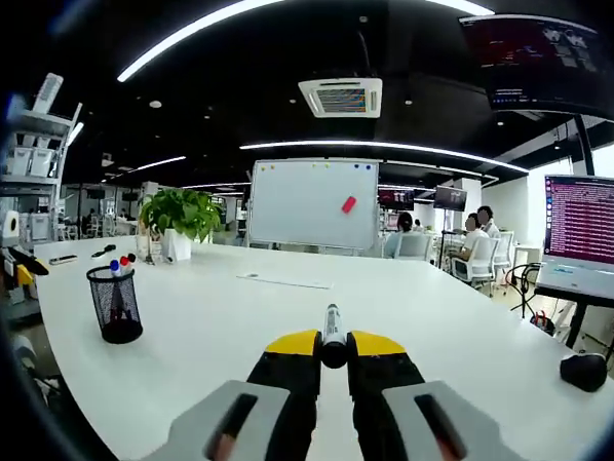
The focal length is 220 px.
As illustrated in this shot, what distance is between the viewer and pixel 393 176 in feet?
17.797

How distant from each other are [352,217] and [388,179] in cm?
465.1

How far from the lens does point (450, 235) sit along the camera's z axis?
3151 millimetres

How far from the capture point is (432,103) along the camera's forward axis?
2381 mm

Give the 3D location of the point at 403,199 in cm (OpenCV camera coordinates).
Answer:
(151.6, -49.8, 317.8)

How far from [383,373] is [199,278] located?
0.628 m

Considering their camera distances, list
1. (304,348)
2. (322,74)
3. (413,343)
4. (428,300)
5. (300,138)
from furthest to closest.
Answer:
1. (300,138)
2. (322,74)
3. (428,300)
4. (413,343)
5. (304,348)

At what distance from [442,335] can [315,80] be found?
2518 mm

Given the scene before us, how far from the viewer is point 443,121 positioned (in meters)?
2.807

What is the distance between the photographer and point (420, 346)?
0.851 ft

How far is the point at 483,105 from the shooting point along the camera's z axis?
200.0 cm

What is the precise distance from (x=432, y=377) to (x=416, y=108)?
3.544 meters

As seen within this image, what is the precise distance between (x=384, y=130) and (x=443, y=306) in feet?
12.843

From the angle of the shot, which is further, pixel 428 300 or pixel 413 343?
pixel 428 300

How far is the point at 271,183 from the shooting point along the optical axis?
153.3 centimetres

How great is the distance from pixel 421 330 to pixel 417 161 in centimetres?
550.5

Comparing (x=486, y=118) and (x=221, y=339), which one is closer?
(x=221, y=339)

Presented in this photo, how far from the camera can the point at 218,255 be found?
3.221ft

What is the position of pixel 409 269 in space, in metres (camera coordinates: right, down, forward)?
(0.422, 0.162, 0.818)

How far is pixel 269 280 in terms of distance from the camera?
618 millimetres

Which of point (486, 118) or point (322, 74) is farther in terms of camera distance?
point (486, 118)

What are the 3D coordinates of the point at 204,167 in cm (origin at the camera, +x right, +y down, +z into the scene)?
(-273.6, -165.4, 513.2)

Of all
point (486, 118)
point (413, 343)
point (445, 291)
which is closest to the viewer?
point (413, 343)
